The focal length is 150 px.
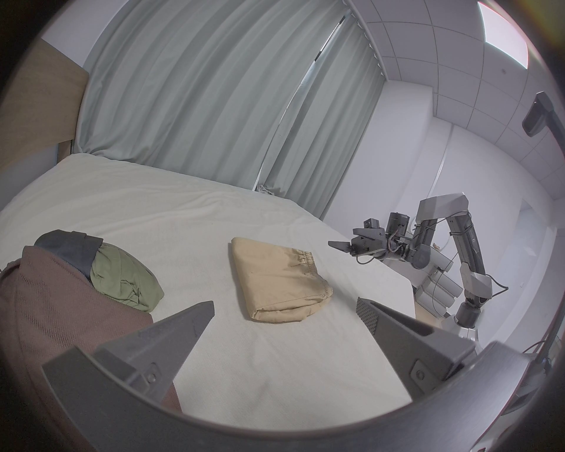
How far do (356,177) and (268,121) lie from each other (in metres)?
1.553

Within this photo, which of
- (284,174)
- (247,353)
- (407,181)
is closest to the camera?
(247,353)

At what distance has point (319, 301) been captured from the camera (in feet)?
1.155

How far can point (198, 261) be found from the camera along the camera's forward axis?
1.051ft

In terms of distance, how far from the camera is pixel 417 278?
194.5cm

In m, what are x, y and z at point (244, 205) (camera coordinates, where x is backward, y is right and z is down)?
(-0.851, -0.216, -0.120)

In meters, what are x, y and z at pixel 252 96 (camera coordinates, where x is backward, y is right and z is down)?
(-0.909, -0.224, -0.968)

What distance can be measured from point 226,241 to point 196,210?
0.673 feet

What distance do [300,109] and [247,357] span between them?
1.664 metres

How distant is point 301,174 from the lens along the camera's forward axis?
171.5cm

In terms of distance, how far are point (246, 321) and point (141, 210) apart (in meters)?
0.433

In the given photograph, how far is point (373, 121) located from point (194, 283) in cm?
279.3

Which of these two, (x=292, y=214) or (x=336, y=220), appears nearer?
(x=292, y=214)

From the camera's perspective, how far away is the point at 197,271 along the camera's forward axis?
0.294m

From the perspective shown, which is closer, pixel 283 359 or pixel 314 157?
pixel 283 359

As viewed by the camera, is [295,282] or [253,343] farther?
[295,282]

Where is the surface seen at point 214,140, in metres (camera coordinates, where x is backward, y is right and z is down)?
(-0.963, -0.492, -0.621)

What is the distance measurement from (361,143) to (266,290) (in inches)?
98.53

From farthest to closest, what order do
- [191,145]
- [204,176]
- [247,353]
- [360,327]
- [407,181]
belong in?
[407,181], [204,176], [191,145], [360,327], [247,353]

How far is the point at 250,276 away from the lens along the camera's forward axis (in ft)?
1.007

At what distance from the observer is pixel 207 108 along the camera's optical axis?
0.800 m

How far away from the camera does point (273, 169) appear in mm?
1460

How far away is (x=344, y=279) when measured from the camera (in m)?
0.548
